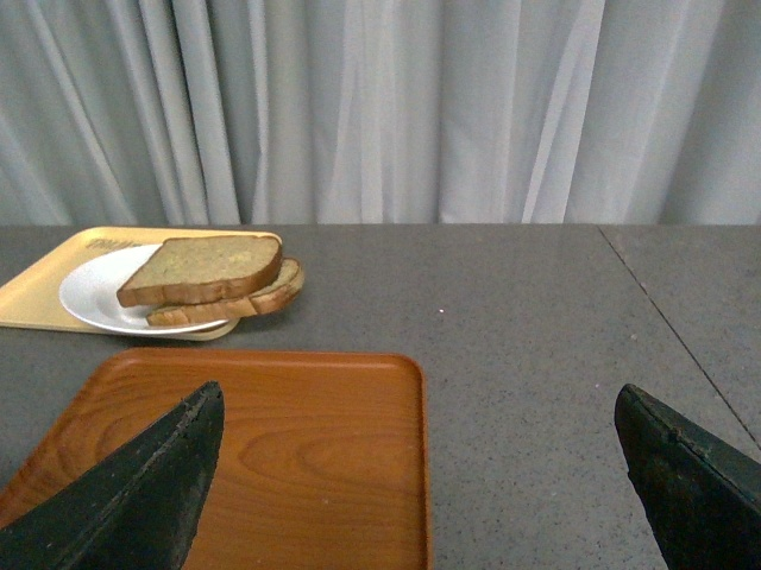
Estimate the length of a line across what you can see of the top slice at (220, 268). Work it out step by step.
Physical size ≈ 14.8 cm
Opposite edges: (133, 273), (279, 265)
Apparent size = √((279 - 133)² + (273 - 265)²) = 146 px
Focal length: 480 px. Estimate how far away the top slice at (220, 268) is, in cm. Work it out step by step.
Distance = focal length · physical size / apparent size = 480 · 14.8 / 146 = 48.7 cm
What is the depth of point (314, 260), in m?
0.618
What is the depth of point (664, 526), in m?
0.084
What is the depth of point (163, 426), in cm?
8.1
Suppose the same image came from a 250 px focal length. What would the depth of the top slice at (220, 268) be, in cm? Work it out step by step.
Distance = focal length · physical size / apparent size = 250 · 14.8 / 146 = 25.3 cm
